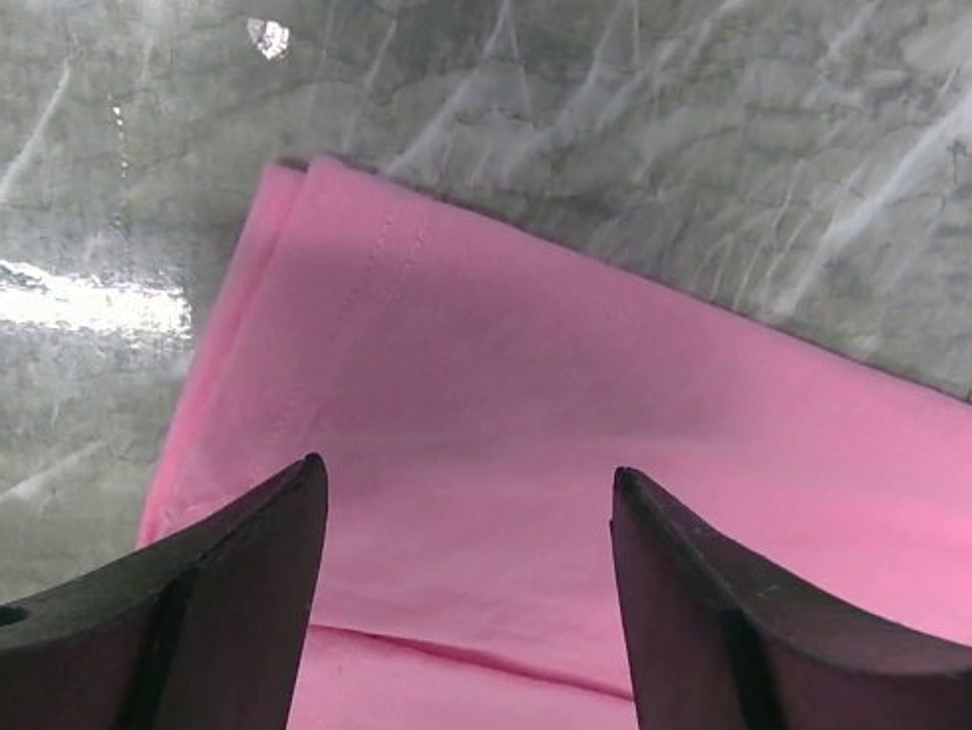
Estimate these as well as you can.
(1) Forward distance along the gripper's pointing direction, fingertips to the pink cloth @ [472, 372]?
[A] 172 mm
[B] 52 mm
[C] 29 mm
[D] 95 mm
Solution: C
